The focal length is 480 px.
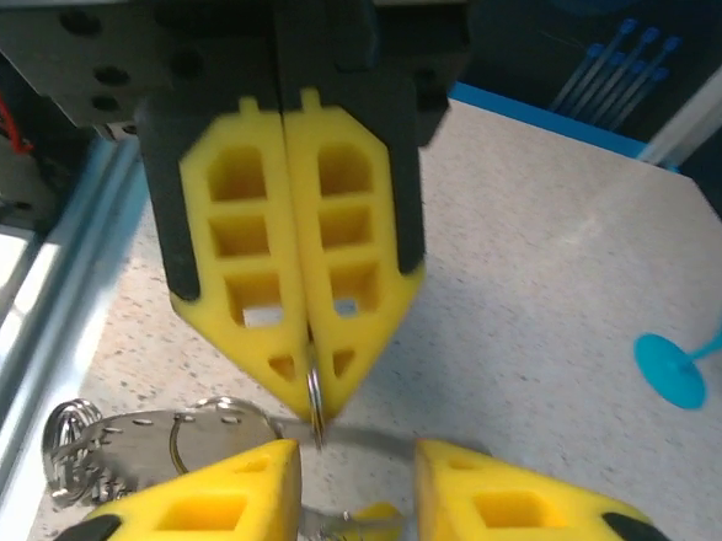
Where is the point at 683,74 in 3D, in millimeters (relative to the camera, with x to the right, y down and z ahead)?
(456, -278, 694)

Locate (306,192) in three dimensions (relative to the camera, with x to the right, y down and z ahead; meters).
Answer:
(-0.010, -0.015, 0.091)

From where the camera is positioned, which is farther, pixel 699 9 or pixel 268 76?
pixel 699 9

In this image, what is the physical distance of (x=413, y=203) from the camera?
9.6 centimetres

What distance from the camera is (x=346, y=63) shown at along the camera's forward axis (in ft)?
0.298

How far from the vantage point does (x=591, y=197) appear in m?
0.588

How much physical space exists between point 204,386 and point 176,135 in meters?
0.220

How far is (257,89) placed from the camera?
0.300 feet

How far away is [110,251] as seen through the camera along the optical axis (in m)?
0.317

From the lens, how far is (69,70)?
0.095 meters

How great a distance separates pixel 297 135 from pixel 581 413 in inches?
14.02

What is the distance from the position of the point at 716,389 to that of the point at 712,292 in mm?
154

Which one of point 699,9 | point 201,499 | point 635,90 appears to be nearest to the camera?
point 201,499

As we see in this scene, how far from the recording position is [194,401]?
0.271 m

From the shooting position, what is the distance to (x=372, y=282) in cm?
9.9

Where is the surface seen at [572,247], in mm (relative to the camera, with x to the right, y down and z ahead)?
(219, -23, 504)

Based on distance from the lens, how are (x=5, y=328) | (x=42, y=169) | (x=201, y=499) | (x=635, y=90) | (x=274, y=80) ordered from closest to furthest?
(x=201, y=499)
(x=274, y=80)
(x=5, y=328)
(x=42, y=169)
(x=635, y=90)

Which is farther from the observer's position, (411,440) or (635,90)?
(635,90)

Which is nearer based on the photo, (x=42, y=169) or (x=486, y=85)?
(x=42, y=169)

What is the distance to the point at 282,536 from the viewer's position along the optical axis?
0.241 ft

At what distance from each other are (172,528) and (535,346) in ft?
1.215

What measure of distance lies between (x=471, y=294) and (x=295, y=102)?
33.8cm

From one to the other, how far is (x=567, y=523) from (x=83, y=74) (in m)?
0.116
